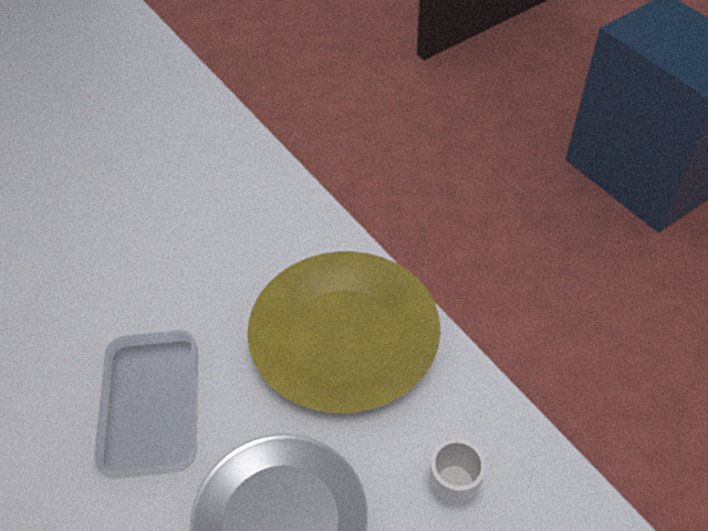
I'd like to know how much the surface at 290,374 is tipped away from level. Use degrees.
20°
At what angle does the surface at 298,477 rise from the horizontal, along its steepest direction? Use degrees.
0°
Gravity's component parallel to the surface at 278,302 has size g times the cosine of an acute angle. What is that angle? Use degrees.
70°
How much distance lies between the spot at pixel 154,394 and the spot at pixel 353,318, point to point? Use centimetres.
23cm
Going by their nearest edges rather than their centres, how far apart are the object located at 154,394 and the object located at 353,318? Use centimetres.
6cm
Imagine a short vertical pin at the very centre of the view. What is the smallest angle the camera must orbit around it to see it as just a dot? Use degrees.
38°
